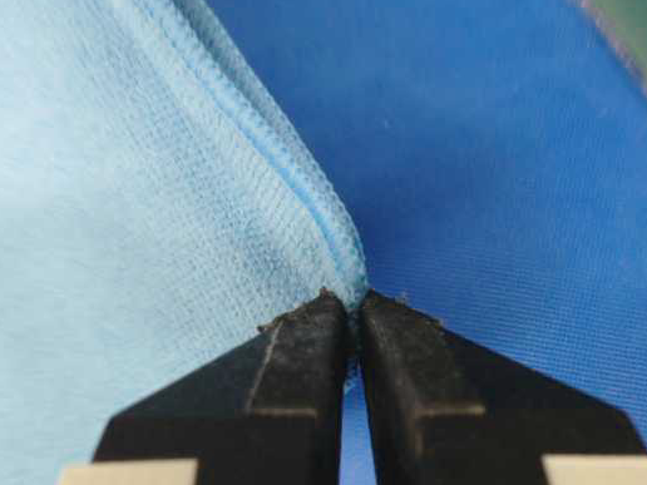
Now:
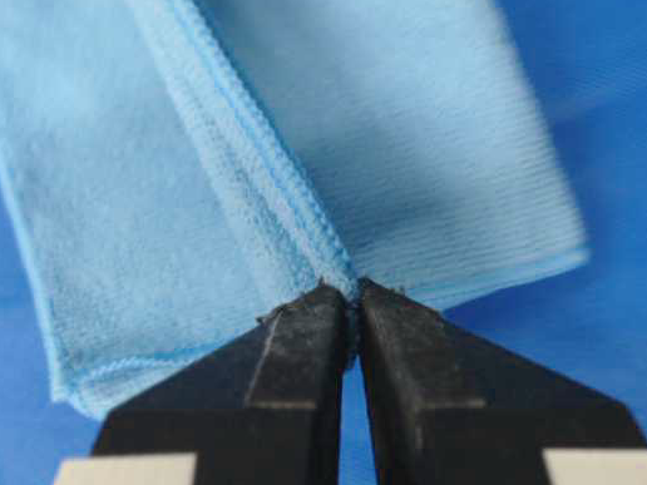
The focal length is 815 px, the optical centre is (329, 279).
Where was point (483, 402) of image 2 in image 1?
on the gripper
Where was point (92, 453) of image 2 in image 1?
on the gripper
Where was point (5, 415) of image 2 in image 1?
out of view
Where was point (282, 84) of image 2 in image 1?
out of view
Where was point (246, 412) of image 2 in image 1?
on the gripper
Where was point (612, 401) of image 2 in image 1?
on the gripper
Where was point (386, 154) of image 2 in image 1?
out of view
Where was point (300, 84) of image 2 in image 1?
out of view
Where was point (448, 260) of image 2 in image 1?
out of view
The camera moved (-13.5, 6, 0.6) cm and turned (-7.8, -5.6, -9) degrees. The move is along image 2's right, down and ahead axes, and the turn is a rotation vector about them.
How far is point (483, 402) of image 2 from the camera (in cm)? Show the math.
Same point in image 1: it moves with the camera, so can't triangulate
Depth by eye ≈ 9.2 cm
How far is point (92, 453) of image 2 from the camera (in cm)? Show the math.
Same point in image 1: it moves with the camera, so can't triangulate
Depth by eye ≈ 8.0 cm
